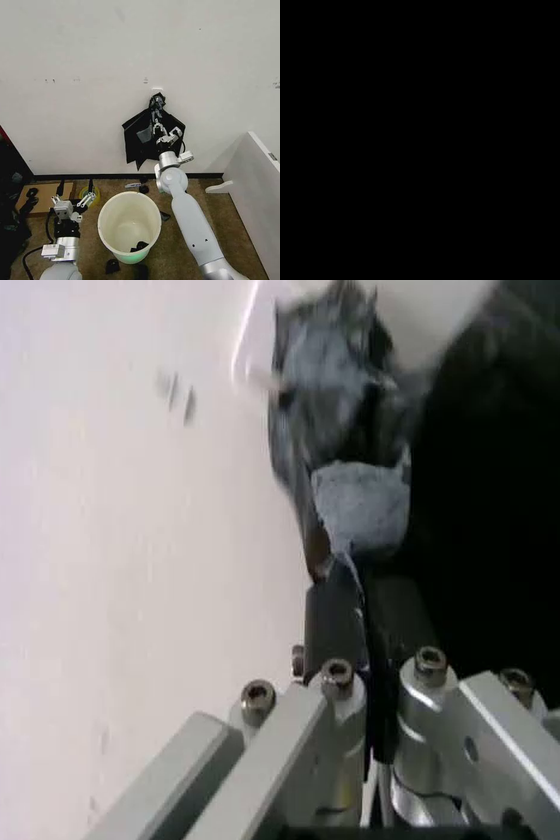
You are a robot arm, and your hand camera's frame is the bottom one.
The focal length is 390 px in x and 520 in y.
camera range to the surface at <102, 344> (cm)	25
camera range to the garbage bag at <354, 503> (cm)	13
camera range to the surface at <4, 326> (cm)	29
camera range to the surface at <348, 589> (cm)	12
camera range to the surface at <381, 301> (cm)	17
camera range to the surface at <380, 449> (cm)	14
